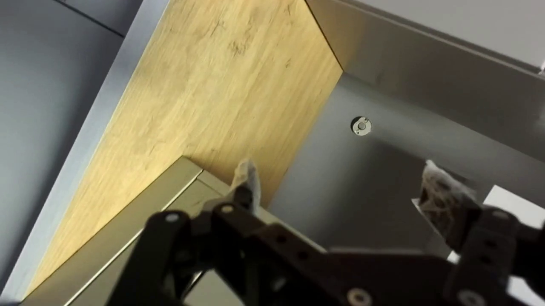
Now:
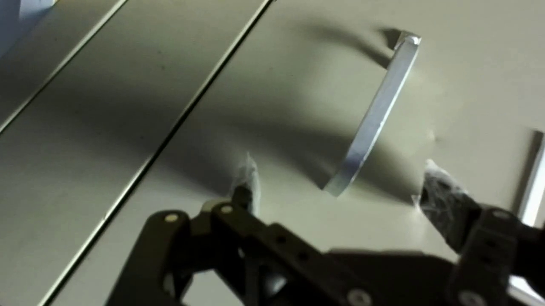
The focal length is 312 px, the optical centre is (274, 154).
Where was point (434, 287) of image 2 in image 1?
on the gripper
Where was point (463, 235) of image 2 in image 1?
on the gripper
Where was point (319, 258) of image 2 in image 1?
on the gripper
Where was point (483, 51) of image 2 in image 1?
out of view
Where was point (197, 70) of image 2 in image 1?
out of view
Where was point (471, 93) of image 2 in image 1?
out of view
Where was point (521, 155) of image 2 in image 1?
out of view
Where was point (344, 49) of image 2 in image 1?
out of view
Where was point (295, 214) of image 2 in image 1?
out of view
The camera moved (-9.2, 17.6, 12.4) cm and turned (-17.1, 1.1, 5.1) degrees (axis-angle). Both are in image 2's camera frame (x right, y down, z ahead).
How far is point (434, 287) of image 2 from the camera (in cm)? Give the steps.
Same point in image 1: it moves with the camera, so can't triangulate
Depth ≈ 8.3 cm
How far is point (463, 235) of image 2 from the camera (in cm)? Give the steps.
Same point in image 1: it moves with the camera, so can't triangulate
Depth ≈ 12.7 cm
